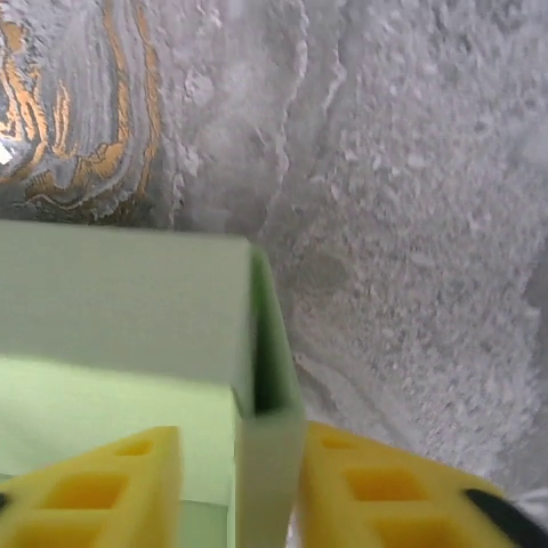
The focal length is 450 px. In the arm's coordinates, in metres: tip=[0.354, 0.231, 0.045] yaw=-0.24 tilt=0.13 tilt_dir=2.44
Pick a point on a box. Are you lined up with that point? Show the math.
Box: pixel (57, 331)
Where the gripper would land: (246, 362)
Offset right in the picture: about -0.026 m
Offset up in the picture: about 0.034 m
Picture right, in the arm's axes = (cos(yaw), sin(yaw)) = (cos(-0.24), sin(-0.24)) = (0.971, -0.238)
Picture up, in the arm's axes = (-sin(yaw), cos(yaw)) = (0.238, 0.971)
Move = offset right * picture right + offset up * picture up = -0.026 * (0.971, -0.238) + 0.034 * (0.238, 0.971) = (-0.017, 0.039) m
New position = tip + move = (0.354, 0.231) + (-0.017, 0.039) = (0.337, 0.270) m
Length of the move = sqrt((-0.017)^2 + 0.039^2) = 0.043 m
Lined up (within 0.02 m)? 0.043 >= 0.02, so no
